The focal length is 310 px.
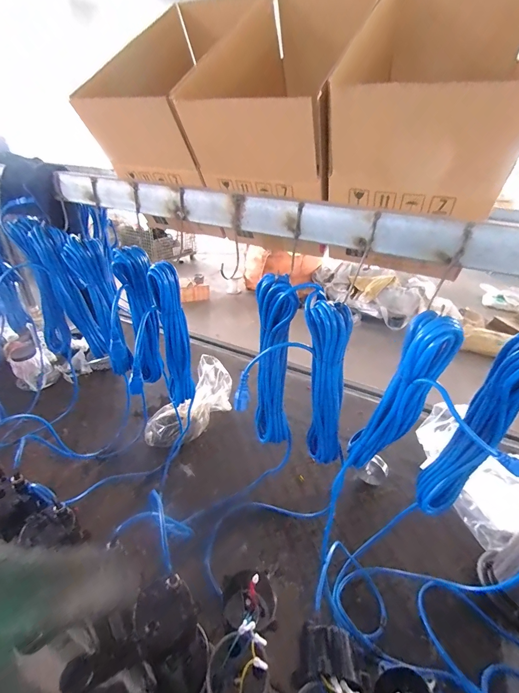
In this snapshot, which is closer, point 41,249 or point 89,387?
point 41,249

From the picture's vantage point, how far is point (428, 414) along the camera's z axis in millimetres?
1108

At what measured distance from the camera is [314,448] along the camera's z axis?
0.61 m

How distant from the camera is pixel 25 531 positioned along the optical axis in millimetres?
564

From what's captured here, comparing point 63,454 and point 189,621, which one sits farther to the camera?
point 63,454

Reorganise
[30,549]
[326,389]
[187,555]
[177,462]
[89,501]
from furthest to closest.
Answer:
[177,462] > [89,501] > [187,555] > [30,549] > [326,389]

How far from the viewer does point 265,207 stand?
488 mm

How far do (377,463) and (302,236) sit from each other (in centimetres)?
73.6

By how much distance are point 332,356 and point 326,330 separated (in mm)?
44

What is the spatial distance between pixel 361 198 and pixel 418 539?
85.2 centimetres

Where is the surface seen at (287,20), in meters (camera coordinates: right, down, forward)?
(0.052, -0.610, 0.581)

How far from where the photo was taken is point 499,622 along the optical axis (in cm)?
64.1

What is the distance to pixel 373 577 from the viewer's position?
743mm

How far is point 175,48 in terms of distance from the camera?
67.8 cm

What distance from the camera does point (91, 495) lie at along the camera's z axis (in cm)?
85.1

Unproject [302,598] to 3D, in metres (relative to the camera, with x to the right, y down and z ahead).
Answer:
(0.095, 0.558, 0.688)

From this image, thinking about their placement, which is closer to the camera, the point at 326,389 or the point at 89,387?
the point at 326,389

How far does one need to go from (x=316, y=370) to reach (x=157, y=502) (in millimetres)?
382

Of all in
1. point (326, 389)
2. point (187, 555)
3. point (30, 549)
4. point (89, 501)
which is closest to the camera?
point (326, 389)

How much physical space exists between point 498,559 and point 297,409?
666 millimetres

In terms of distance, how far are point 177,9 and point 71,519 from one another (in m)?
1.03

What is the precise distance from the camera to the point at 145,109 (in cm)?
56.2

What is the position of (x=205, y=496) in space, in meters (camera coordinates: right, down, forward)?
(-0.152, 0.419, 0.870)
